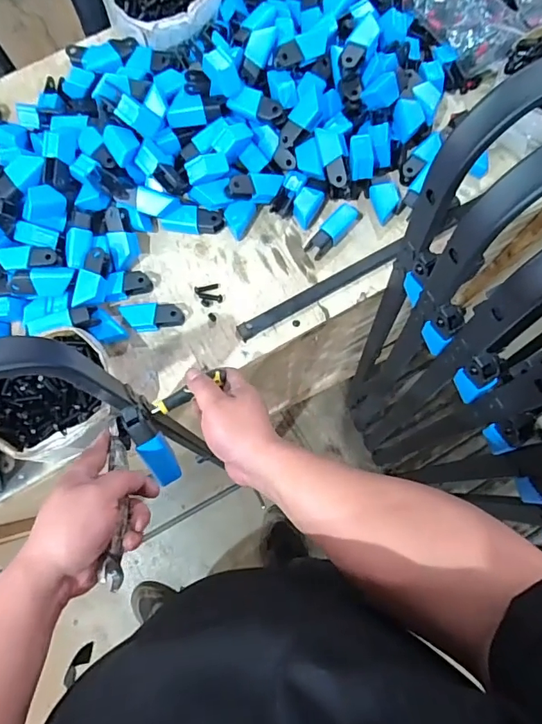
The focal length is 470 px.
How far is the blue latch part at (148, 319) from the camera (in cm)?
65.3
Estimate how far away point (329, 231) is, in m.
0.66
